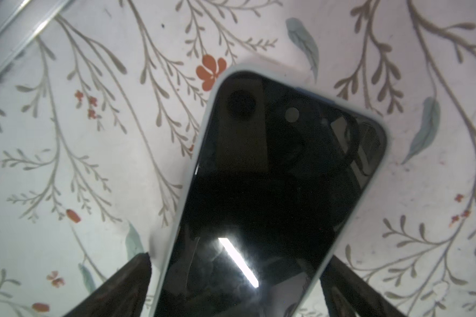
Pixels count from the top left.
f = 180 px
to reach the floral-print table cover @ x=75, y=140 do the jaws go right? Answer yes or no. no
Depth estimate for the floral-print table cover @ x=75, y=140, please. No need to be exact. approximately 86mm
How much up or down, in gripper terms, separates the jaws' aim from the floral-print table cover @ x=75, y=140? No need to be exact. 57mm up
